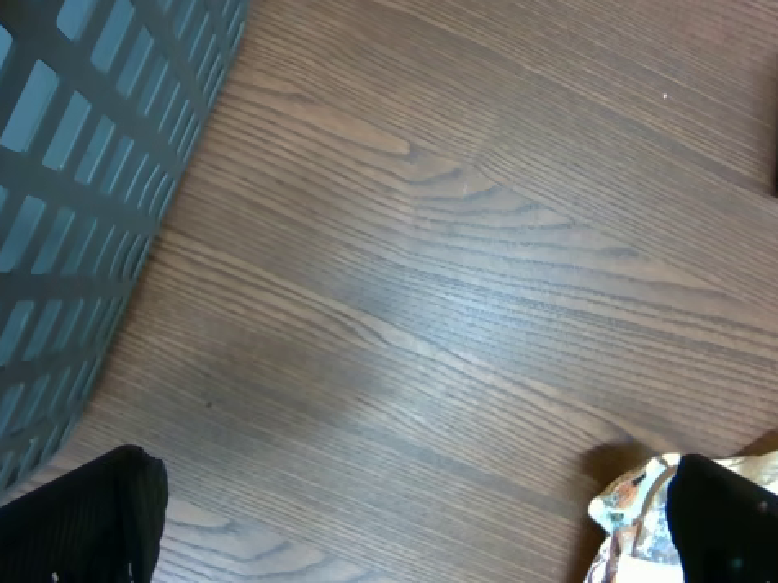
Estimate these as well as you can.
Is it an upward or downward move in the gripper's image to point at the dark grey plastic basket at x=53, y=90?

up

The gripper must shift which way to line up with the dark grey plastic basket, left or right?

left

